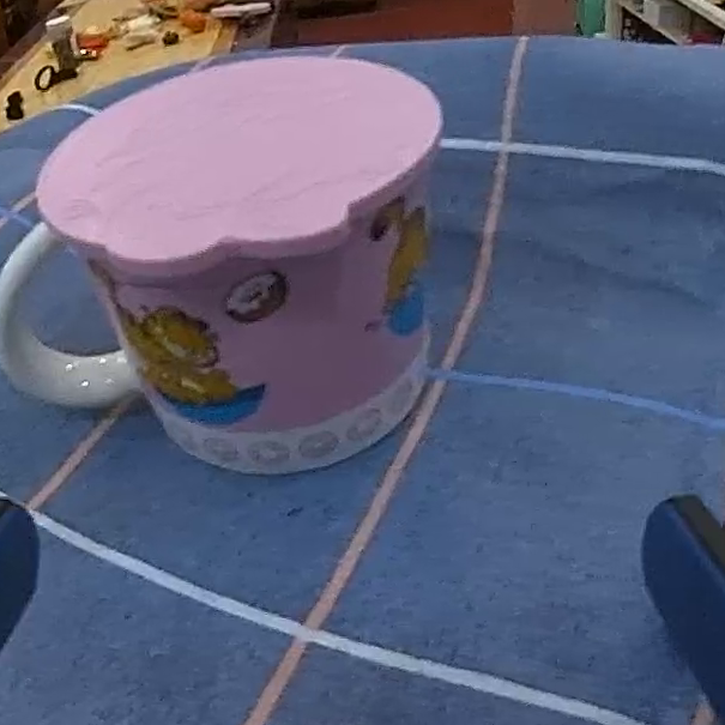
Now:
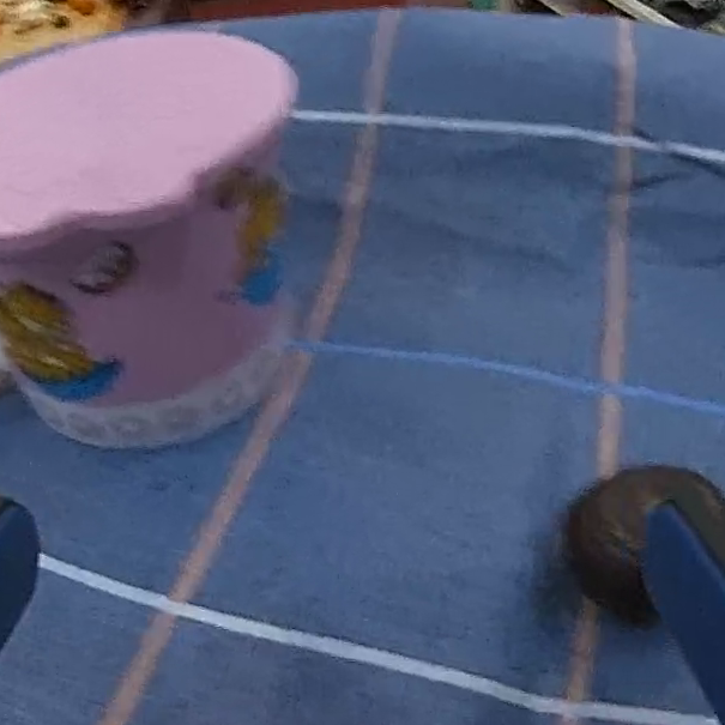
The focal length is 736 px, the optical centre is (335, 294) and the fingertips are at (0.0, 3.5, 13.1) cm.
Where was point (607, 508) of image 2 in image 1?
out of view
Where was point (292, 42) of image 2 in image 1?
[428, 69]
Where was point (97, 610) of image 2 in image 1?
[226, 634]
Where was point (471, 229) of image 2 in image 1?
[606, 261]
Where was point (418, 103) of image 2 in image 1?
[552, 133]
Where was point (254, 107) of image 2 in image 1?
[409, 137]
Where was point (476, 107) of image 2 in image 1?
[609, 137]
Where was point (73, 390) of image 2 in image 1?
[211, 413]
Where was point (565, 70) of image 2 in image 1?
[696, 101]
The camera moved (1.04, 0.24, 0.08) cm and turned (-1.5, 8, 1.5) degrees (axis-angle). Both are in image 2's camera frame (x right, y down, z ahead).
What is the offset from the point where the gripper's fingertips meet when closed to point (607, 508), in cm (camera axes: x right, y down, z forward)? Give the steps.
In image 1: out of view, so can't triangulate
Estimated depth ≈ 14.2 cm
Right of the camera ≈ 5.7 cm
Down from the camera ≈ 4.5 cm
From the fingertips = (right, down, depth) − fingertips = (5.7, 4.5, 14.2) − (0.0, 3.5, 13.1) = (5.7, 1.0, 1.1) cm
Between the fingers? no
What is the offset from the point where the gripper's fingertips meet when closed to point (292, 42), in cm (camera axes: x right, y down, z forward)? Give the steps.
In image 1: (428, 69)
Lens distortion: too large to triangulate
Estimated depth ≈ 28.4 cm
Right of the camera ≈ -1.7 cm
Down from the camera ≈ -10.1 cm
From the fingertips = (right, down, depth) − fingertips = (-1.7, -10.1, 28.4) − (0.0, 3.5, 13.1) = (-1.7, -13.6, 15.3) cm
Between the fingers? no
